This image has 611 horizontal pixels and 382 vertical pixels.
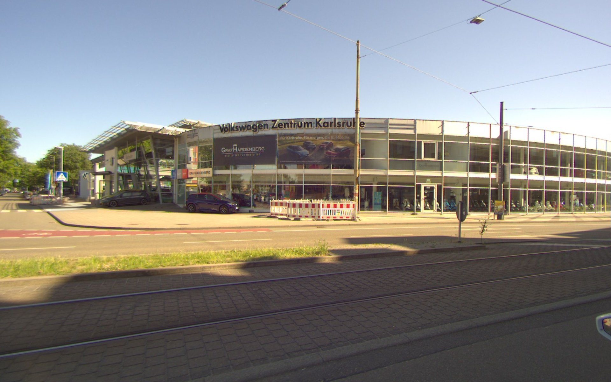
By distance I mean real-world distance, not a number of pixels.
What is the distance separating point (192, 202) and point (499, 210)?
2251cm

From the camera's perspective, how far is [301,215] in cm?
1968

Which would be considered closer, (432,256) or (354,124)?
(432,256)

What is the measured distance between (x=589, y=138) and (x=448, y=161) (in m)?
17.3

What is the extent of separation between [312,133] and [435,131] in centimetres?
979

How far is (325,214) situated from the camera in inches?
748

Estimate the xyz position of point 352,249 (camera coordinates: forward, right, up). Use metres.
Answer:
(7.53, 1.06, -1.29)

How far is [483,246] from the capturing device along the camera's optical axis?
9.04 m

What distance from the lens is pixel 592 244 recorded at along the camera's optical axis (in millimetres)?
9364

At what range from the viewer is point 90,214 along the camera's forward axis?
63.1 ft

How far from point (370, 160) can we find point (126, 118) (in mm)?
21039

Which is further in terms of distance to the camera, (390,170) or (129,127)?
(129,127)

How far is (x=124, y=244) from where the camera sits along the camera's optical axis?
28.6ft

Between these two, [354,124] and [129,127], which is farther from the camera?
[129,127]

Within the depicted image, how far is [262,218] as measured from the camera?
17.5 meters

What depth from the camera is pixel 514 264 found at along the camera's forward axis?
654 cm

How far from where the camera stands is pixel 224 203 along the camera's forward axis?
24.2 metres

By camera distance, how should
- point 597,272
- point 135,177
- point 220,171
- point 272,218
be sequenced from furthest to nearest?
point 135,177 → point 220,171 → point 272,218 → point 597,272

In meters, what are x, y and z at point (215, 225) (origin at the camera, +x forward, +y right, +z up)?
(15.08, -4.45, -1.50)

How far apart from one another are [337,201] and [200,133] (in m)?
16.1

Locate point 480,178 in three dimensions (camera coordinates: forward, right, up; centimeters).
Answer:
(2681, 1472, 124)

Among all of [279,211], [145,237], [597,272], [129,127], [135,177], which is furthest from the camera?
[135,177]

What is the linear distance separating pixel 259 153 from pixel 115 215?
11028 mm
